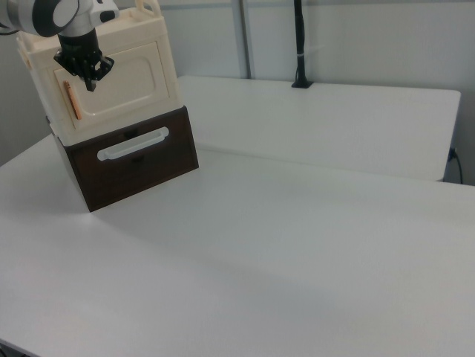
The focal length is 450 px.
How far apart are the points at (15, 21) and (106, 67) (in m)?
0.239
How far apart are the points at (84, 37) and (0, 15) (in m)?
0.175
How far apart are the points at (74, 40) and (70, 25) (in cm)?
4.1
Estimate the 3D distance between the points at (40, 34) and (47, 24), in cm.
2.6
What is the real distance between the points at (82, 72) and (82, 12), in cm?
17.1
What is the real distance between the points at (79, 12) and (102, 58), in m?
0.134
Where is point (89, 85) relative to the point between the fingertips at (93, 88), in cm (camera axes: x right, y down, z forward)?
-0.2, -0.3, -2.0
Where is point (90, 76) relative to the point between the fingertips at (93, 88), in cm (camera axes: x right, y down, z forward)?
0.9, -1.7, -4.9
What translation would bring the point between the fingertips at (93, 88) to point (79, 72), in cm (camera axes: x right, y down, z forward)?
-1.2, -2.4, -6.0
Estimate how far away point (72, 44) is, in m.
0.901
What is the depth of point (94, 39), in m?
0.925
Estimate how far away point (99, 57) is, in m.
0.957
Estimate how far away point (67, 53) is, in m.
0.925
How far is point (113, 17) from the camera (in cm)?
90.8
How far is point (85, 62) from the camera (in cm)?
96.1
